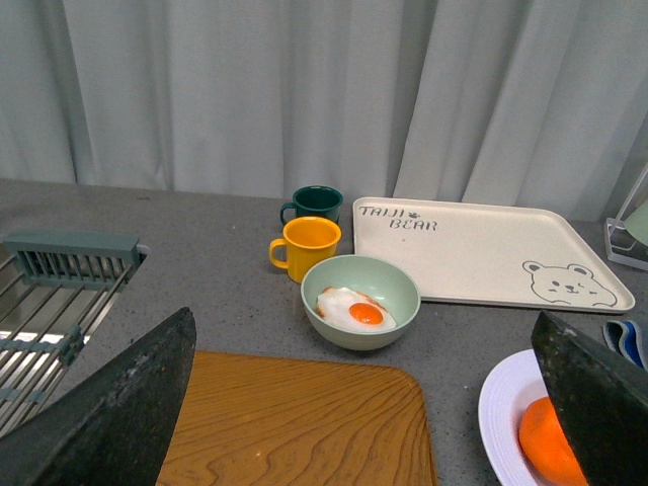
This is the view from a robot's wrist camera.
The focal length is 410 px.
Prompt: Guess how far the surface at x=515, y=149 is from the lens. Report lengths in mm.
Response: 666 mm

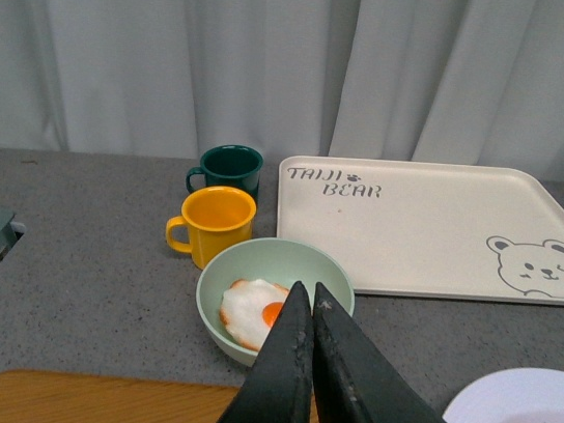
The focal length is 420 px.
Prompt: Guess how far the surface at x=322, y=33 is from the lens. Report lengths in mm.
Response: 523 mm

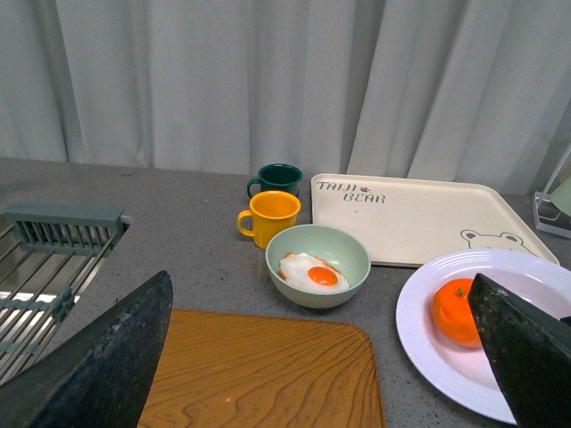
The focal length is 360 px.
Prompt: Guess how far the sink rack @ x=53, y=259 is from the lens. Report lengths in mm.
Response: 606 mm

